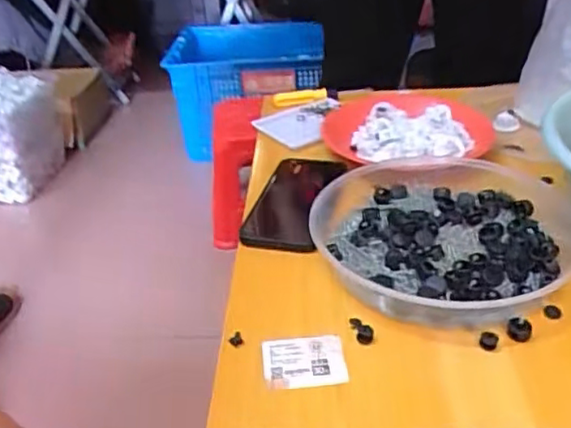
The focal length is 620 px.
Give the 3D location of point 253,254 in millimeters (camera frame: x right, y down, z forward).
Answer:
(-30, 38, 585)

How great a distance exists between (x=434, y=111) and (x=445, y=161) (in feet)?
0.428

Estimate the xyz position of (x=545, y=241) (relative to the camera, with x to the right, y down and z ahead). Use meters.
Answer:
(0.224, 0.023, 0.530)

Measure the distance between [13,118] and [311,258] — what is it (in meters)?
1.169

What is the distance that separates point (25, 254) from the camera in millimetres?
1738

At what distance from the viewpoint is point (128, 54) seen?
2045 mm

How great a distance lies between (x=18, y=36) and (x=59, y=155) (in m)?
0.514

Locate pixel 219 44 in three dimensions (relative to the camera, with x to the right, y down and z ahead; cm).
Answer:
(-19.7, -50.4, 184.5)

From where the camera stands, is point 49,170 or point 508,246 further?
point 49,170

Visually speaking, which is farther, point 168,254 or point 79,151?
point 79,151

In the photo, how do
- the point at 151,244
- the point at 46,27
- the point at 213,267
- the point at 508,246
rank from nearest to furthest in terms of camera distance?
the point at 508,246
the point at 213,267
the point at 151,244
the point at 46,27

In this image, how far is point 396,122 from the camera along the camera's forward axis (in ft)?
2.413

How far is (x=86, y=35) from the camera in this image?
1970mm

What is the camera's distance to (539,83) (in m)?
0.748

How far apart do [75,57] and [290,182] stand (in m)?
1.088

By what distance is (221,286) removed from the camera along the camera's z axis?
4.847 ft

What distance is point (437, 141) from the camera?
2.280ft

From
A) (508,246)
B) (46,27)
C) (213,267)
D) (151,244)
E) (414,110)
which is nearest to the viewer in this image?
(508,246)

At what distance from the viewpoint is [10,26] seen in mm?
2014

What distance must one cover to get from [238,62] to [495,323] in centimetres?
132.0

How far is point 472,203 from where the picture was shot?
59.8cm

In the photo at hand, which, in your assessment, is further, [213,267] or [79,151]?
[79,151]

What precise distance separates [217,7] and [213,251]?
95.0cm
